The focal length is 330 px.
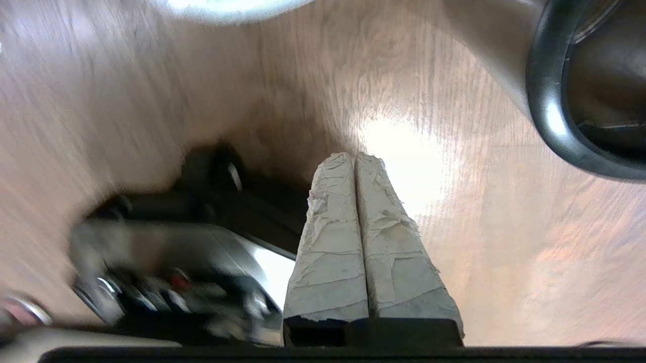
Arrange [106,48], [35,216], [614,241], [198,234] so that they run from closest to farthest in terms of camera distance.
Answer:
1. [198,234]
2. [106,48]
3. [614,241]
4. [35,216]

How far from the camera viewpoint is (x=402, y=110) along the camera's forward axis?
551 mm

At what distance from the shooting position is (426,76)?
51.3 cm

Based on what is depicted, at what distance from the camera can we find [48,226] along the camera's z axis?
89.8 cm

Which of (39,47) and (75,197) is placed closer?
(39,47)

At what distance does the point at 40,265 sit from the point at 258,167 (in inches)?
35.53

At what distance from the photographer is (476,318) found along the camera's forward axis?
3.021 ft

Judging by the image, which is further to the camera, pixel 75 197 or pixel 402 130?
pixel 75 197

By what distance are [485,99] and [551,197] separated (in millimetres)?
271

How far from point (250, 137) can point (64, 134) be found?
418 mm

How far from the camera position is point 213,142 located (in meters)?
0.647

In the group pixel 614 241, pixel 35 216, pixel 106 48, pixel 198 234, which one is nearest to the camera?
pixel 198 234

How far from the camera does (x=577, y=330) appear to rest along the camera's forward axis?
3.000 ft

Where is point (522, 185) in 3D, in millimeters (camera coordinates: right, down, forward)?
(378, 4, 618)

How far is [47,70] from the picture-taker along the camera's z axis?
601mm

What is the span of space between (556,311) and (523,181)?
1.620 feet

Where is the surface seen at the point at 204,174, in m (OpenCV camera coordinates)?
(-0.196, -0.014, 0.534)

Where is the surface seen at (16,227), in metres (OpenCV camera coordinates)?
(-0.873, 0.125, 0.921)

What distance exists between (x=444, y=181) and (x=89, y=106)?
0.712 meters

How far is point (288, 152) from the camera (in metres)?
0.635

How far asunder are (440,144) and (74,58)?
0.675 m

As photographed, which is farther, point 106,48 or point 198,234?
point 106,48

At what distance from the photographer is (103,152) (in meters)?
0.705
